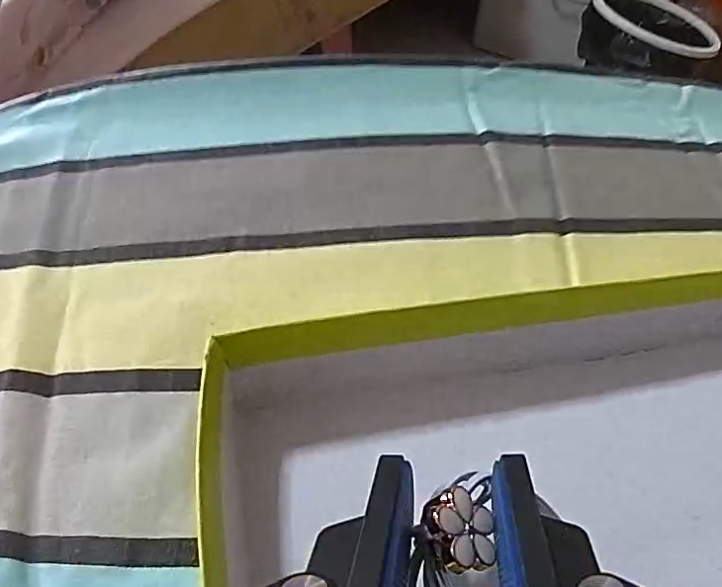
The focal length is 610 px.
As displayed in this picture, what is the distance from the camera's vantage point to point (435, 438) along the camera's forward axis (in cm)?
16.0

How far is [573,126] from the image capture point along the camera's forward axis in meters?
0.251

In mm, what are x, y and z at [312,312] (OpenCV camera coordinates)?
(-15, 6, 189)

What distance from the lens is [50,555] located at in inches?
5.34

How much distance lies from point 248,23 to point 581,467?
0.712 metres

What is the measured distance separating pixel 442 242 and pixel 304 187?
0.184ft

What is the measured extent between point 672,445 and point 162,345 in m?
0.155

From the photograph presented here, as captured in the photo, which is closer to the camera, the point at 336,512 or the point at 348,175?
the point at 336,512

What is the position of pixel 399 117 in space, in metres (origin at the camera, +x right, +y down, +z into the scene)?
(0.015, -0.074, 0.249)

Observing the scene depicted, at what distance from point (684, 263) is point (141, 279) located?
195 mm

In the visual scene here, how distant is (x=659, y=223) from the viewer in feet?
0.712

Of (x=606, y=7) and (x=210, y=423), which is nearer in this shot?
(x=210, y=423)

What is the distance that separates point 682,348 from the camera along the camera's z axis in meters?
0.175

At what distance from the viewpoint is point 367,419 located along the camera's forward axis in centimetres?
16.2

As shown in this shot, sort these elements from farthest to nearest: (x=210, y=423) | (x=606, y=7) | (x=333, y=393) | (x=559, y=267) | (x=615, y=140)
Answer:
(x=606, y=7), (x=615, y=140), (x=559, y=267), (x=333, y=393), (x=210, y=423)

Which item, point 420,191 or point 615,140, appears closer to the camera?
point 420,191

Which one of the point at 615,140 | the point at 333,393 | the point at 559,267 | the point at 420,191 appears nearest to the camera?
the point at 333,393

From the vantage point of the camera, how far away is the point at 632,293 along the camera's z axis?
0.158m

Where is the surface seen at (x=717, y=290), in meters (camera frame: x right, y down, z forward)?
(0.108, -0.002, 0.163)

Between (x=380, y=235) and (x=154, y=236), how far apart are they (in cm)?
8.0

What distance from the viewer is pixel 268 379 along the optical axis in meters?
0.155

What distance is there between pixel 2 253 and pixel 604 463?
0.716 feet

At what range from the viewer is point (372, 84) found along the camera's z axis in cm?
26.3
